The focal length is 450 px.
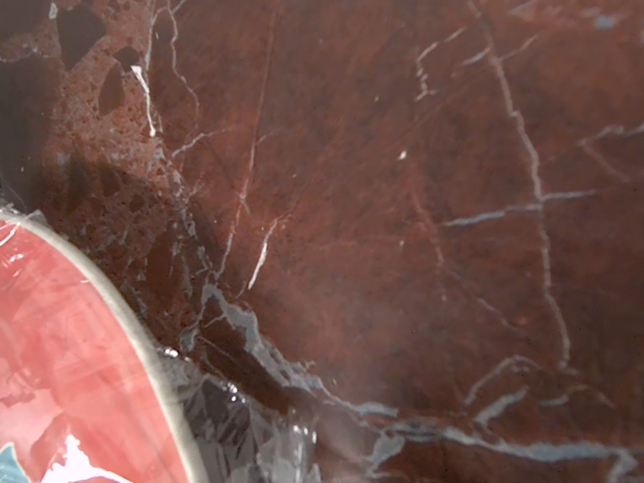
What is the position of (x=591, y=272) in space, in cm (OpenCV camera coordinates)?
(5.3, 0.6, 9.4)

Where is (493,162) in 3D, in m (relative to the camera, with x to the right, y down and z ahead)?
(0.037, -0.016, 0.104)

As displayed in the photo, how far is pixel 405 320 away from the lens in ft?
0.361

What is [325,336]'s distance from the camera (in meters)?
0.119

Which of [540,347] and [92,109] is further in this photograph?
[92,109]

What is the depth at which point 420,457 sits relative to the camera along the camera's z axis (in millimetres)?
106

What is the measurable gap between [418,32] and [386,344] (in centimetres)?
7.1

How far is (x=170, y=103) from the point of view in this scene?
0.489 ft

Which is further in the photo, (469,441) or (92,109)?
(92,109)

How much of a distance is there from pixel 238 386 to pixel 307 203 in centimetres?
5.4

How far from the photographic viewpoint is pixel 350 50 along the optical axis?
122 millimetres

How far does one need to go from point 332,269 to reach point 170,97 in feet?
0.263

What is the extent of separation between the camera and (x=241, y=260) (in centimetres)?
13.2

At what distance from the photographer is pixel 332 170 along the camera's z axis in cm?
12.1

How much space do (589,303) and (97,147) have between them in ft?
0.527

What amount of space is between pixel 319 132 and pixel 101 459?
0.126 meters

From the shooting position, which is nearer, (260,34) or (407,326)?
(407,326)

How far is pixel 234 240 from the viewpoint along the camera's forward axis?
0.439 ft

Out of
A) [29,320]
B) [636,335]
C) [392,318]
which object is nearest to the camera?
[636,335]

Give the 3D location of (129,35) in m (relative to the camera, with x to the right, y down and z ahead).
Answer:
(-0.070, -0.068, 0.161)

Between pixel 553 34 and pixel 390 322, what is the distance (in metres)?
0.067

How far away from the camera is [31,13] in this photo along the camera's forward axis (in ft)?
0.624

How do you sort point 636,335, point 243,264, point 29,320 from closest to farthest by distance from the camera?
1. point 636,335
2. point 243,264
3. point 29,320
